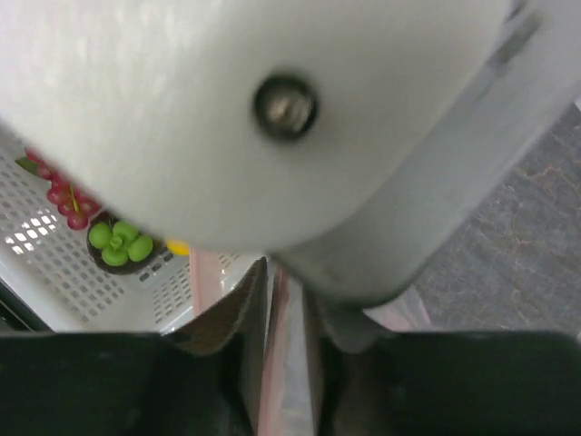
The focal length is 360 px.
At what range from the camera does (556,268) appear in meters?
0.503

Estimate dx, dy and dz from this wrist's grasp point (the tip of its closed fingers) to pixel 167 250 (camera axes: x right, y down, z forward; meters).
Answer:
(-0.127, 0.013, 0.226)

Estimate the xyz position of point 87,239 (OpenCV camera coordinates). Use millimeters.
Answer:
(-180, 18, 315)

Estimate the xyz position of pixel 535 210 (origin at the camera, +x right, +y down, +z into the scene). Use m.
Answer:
(0.350, -0.012, 0.499)

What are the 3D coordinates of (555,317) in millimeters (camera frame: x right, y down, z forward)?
(379, 140, 500)

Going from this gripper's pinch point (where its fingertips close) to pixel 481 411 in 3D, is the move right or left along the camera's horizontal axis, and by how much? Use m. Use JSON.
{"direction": "right", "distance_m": 0.018}

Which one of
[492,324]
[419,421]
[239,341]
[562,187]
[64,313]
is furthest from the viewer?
[562,187]

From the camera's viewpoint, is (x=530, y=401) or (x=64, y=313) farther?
(x=64, y=313)

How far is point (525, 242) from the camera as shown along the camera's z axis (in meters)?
0.493

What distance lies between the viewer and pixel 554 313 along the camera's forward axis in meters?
0.500

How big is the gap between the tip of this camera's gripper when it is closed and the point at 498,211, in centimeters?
44.5

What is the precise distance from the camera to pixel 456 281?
46.4 cm

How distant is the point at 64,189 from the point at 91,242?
0.217 feet

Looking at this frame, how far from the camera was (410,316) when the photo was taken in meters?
0.444

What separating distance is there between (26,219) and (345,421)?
1.121 feet

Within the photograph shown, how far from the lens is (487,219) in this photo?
0.479 m

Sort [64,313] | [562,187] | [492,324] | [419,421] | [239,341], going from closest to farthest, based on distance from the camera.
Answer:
[419,421] → [239,341] → [64,313] → [492,324] → [562,187]

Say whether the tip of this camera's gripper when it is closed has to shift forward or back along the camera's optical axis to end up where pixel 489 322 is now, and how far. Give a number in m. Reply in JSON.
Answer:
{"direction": "forward", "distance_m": 0.325}

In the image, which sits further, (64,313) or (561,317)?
(561,317)

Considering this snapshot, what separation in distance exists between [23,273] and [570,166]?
673 millimetres

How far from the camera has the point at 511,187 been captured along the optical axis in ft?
1.610

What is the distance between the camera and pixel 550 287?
500 mm

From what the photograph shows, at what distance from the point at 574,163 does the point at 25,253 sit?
0.680 m

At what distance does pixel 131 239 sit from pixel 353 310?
0.265 metres

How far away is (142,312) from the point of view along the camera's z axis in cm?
32.1

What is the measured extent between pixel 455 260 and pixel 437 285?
0.140ft
